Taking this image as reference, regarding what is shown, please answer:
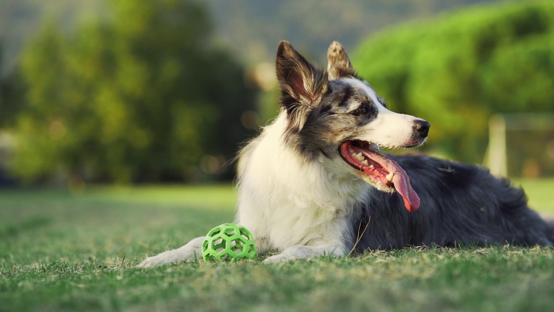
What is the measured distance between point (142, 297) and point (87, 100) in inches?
1396

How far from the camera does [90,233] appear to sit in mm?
9611

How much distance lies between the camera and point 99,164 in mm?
35948

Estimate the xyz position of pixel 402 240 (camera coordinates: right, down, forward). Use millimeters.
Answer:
(1127, 764, 5256)

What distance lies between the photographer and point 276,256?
168 inches

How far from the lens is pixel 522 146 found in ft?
89.9

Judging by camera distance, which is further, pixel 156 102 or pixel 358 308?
pixel 156 102

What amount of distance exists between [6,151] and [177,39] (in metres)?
16.5

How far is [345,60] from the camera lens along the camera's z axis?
18.3 ft

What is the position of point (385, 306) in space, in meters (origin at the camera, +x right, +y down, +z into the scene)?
(0.49, 0.68, 2.63)

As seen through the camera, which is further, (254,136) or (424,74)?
(424,74)

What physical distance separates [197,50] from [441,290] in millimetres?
36165

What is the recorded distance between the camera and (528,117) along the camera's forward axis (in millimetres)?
30634

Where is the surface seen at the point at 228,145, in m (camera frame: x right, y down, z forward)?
(-3.31, -0.71, 40.31)

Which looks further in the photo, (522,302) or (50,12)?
(50,12)

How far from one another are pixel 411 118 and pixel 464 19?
111ft

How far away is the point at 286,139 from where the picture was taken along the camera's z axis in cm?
493

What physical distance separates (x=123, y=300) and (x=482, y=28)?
3383 cm

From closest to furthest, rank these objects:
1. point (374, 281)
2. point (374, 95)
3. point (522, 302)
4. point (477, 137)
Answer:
point (522, 302) < point (374, 281) < point (374, 95) < point (477, 137)

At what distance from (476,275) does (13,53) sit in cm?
5905

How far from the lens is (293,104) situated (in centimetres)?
499

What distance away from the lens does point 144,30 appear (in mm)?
35641

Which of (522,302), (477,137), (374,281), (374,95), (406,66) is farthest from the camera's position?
(406,66)
